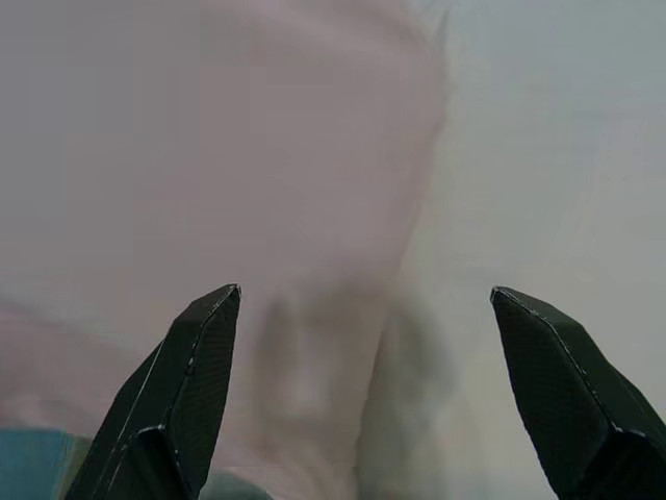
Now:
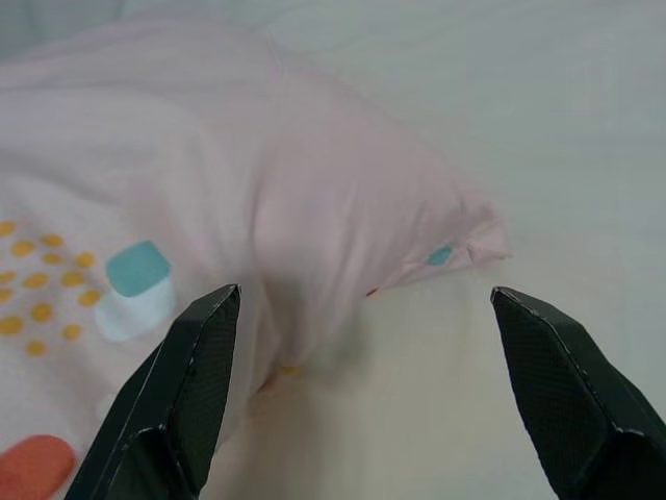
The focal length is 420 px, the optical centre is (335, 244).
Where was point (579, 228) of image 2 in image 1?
out of view
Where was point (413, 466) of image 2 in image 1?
hidden
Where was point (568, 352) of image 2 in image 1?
on the gripper
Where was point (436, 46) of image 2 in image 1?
out of view
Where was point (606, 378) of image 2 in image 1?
on the gripper
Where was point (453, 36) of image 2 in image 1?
out of view
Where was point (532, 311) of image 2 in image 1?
on the gripper
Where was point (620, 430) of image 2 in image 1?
on the gripper
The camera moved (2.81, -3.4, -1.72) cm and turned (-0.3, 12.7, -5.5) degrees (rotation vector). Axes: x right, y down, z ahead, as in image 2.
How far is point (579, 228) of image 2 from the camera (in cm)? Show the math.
Match in image 1: out of view, so can't triangulate
Depth by eye ≈ 32.5 cm
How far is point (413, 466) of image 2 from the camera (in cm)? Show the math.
Match in image 1: hidden, so can't triangulate
Depth by eye ≈ 27.4 cm
